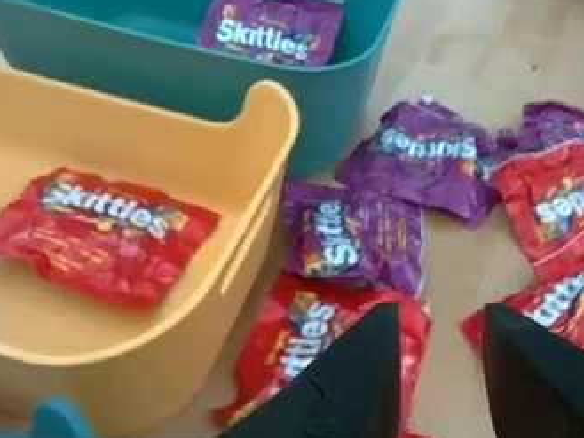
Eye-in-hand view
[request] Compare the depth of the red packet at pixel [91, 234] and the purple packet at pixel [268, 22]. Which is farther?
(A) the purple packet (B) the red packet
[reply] (A)
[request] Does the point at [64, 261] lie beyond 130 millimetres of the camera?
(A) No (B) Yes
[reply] (B)
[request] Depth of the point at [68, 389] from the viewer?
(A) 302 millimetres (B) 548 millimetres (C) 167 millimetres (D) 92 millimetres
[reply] (C)
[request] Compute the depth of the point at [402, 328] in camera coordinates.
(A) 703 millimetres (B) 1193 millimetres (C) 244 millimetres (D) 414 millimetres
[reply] (C)
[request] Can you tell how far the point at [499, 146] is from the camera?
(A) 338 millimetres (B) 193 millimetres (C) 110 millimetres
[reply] (A)
